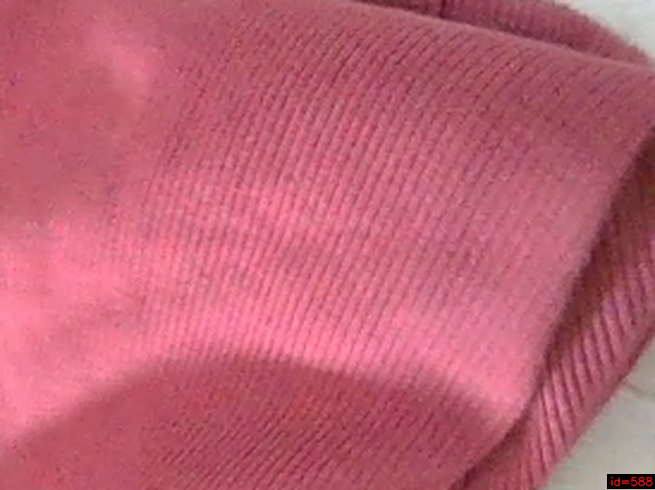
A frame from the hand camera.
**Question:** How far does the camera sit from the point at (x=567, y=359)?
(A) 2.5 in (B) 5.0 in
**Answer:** (B)

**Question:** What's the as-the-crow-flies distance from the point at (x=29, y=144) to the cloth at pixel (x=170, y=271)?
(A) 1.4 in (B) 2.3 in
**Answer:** (A)

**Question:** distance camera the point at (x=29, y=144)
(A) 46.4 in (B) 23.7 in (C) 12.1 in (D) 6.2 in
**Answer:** (D)

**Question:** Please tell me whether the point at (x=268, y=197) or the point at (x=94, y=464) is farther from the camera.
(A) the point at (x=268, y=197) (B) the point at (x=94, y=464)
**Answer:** (B)

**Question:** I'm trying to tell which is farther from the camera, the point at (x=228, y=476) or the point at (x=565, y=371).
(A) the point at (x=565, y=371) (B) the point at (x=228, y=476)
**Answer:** (B)

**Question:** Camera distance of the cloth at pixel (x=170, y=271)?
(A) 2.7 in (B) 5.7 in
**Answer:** (B)

